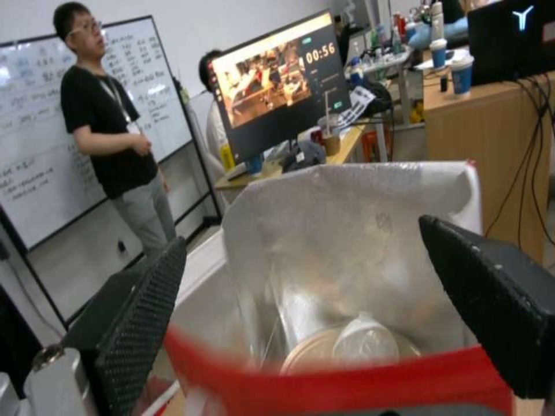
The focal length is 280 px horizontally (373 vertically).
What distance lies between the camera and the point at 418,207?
28.0 centimetres

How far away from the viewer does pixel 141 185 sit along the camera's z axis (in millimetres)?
1621

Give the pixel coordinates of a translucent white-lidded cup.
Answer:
[365, 341]

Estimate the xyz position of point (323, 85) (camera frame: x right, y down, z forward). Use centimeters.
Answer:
(19.8, -39.4, 119.5)

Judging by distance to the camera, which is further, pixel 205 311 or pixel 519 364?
pixel 205 311

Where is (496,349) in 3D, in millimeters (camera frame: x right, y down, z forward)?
(63, 30, 79)

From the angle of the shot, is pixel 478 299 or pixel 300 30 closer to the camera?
pixel 478 299

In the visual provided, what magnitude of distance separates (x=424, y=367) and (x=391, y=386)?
0.074 feet

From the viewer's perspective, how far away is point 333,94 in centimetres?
120.9

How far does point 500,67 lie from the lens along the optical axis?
1032 mm

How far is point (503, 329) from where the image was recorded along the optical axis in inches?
2.97

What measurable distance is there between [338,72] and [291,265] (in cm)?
97.2

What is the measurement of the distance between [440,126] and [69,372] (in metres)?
1.26

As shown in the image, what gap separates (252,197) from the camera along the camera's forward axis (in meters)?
0.39

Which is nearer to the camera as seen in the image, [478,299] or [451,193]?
[478,299]

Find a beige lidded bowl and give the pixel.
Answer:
(311, 352)

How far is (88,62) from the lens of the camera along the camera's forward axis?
1511 mm

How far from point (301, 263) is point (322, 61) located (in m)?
0.95

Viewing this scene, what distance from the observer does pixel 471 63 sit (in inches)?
40.03
